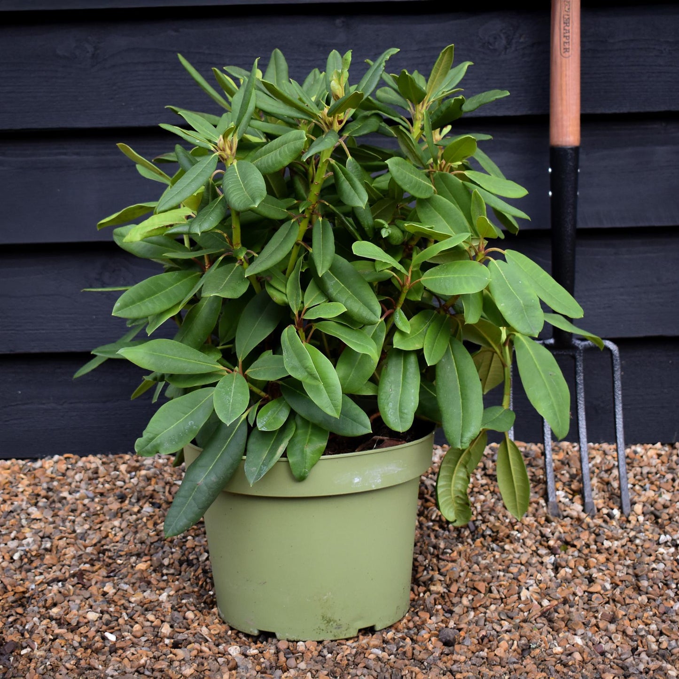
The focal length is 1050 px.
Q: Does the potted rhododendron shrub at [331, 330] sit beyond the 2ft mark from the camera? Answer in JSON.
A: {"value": true}
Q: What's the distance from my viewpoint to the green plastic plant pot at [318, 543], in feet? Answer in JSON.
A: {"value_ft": 3.9}
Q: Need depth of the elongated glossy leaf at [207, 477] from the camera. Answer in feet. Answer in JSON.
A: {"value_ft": 3.7}
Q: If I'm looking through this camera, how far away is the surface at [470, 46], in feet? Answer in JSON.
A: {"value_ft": 5.1}
